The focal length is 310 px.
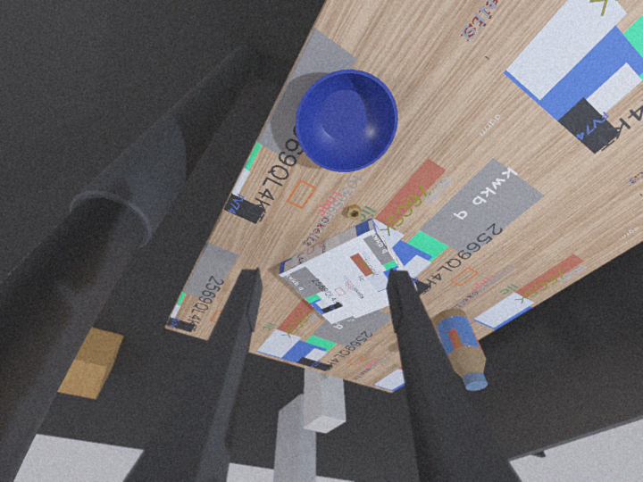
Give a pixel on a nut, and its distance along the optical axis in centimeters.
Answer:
(356,213), 39.2 centimeters

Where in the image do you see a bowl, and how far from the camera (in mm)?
[346, 120], 317 mm

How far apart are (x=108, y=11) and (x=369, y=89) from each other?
1.191m

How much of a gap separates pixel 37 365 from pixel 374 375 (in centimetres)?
58.6

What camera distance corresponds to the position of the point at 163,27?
3.420ft

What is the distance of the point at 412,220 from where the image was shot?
0.405 m

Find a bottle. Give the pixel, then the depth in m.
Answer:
(462, 347), 0.473 m

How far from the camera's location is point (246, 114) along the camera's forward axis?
1.230 metres

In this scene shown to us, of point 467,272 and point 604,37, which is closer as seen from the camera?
point 604,37

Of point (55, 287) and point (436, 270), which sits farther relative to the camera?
point (436, 270)

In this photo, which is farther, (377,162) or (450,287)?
(450,287)

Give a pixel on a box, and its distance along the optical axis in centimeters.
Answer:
(344, 273), 43.1 centimeters

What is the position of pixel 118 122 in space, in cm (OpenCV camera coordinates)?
(-80.5, -46.9, 124.2)

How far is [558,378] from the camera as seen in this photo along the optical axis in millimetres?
624

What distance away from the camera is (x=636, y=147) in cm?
34.5

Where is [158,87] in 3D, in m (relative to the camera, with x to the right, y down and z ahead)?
(-0.603, -0.570, 1.160)

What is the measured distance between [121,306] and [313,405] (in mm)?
1354

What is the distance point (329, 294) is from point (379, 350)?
0.732ft

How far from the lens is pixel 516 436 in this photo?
0.647m

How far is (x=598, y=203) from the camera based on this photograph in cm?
39.2

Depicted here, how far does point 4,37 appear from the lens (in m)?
1.055
